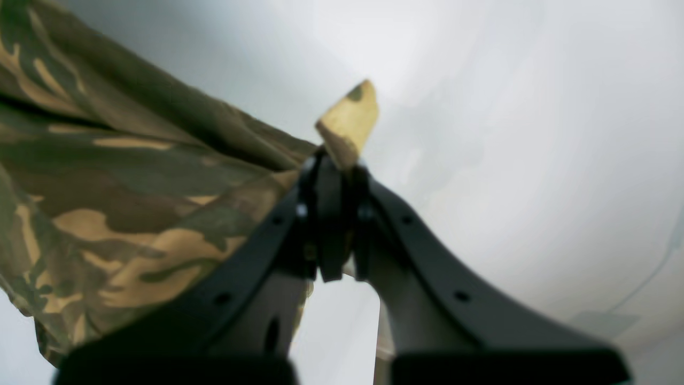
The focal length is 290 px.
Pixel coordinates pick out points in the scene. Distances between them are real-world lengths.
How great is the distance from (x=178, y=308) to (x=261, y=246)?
0.02m

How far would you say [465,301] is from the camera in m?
0.06

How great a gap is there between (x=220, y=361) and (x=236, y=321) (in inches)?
0.63

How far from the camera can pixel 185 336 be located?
0.162 ft

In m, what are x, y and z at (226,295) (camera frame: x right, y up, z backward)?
(-0.024, -0.021, -0.060)

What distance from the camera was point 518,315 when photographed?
0.179ft

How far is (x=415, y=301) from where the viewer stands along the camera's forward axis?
0.221ft

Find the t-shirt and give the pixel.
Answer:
[118, 187]

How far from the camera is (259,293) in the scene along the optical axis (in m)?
0.06

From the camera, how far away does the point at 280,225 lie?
0.08 m

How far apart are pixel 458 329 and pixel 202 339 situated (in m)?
0.04

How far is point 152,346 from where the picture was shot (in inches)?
1.84

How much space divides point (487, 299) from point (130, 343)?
0.211ft

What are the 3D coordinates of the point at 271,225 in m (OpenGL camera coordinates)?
(-0.020, -0.009, -0.084)

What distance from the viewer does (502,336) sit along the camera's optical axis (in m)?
0.05
